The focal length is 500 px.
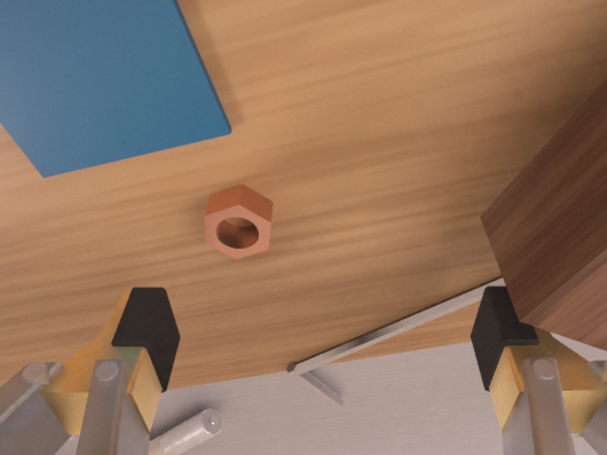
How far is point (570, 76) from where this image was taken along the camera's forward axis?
106 millimetres

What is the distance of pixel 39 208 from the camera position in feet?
0.434

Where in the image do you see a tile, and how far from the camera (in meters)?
(84, 60), 0.103 meters

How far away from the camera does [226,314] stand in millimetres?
161

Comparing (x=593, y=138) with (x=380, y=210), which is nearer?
(x=593, y=138)

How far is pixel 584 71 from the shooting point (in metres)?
0.105

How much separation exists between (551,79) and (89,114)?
100mm

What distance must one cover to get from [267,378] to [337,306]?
49 mm

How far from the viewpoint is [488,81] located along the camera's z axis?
0.107m

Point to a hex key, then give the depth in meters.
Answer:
(379, 336), 0.161 meters

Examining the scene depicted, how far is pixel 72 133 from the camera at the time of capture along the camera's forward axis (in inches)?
4.51

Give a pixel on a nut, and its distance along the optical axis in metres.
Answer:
(233,234), 0.133 metres

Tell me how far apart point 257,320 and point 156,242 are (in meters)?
0.043

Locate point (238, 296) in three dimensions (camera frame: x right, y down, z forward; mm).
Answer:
(-20, 21, 155)

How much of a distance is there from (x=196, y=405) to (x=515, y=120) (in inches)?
6.16

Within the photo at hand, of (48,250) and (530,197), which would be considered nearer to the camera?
(530,197)

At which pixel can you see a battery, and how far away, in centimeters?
(184, 437), 19.8 centimeters

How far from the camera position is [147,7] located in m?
0.096

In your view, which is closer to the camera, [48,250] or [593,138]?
[593,138]

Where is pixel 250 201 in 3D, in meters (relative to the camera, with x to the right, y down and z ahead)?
(-0.013, -0.006, 0.123)

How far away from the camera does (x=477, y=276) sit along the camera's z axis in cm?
14.8
